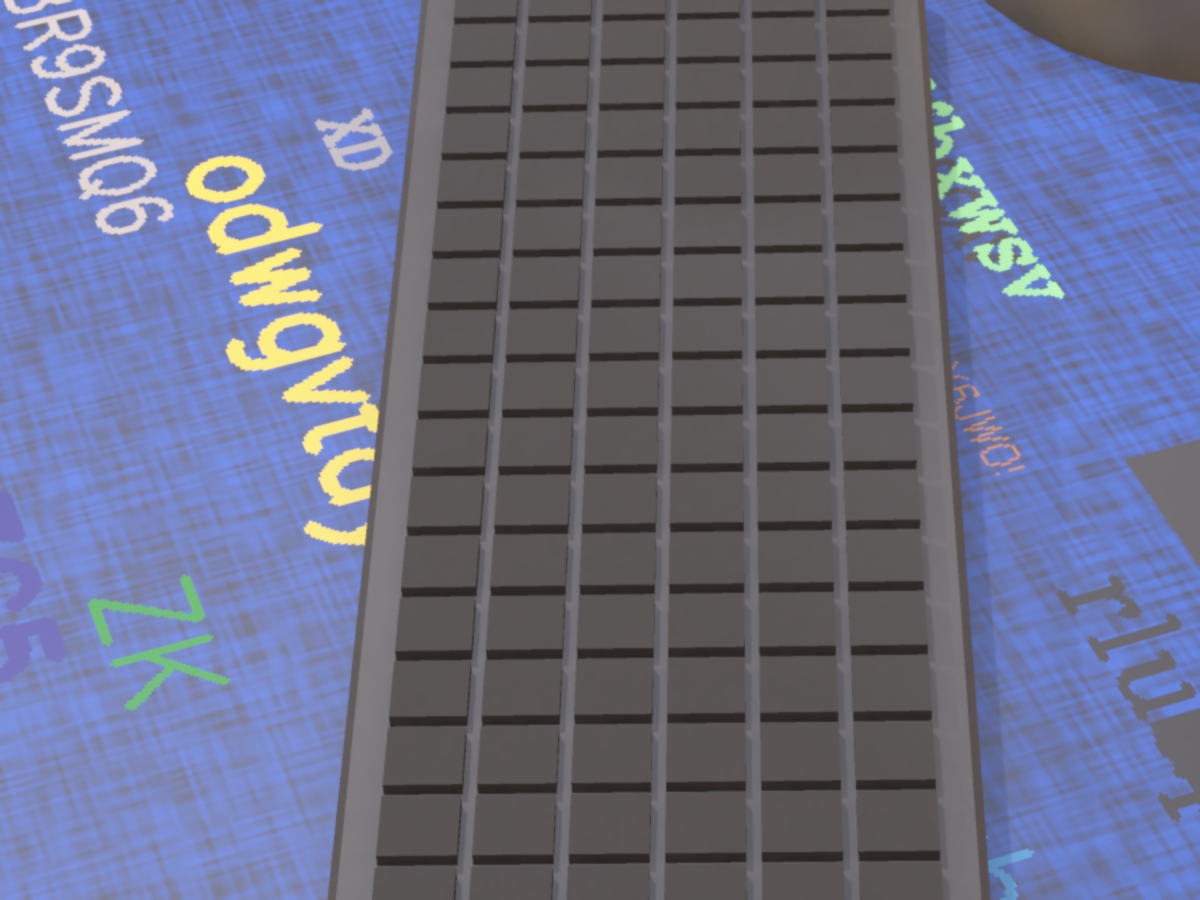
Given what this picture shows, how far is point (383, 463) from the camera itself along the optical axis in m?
0.809

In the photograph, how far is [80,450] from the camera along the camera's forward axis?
2.748ft

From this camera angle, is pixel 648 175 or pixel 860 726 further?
pixel 648 175

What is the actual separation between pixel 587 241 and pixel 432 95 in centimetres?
7.2

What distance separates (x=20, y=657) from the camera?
788 millimetres

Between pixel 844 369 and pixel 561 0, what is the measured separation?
162 millimetres

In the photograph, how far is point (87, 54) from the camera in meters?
0.954

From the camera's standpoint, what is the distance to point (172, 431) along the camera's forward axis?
84.1 centimetres

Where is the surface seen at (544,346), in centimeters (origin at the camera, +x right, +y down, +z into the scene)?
(-1.3, -2.4, 83.2)

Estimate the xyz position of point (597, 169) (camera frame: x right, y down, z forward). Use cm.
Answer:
(-0.1, -6.8, 88.0)

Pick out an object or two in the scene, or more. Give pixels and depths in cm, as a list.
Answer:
- keyboard [665,470]: 80.3 cm

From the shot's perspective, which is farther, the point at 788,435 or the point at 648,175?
the point at 648,175

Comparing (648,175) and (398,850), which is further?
(648,175)

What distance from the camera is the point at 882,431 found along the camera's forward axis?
80.5 centimetres

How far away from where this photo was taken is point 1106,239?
34.62 inches

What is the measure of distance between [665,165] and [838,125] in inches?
1.72

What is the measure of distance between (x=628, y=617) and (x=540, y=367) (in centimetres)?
8.4

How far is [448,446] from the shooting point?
808 millimetres
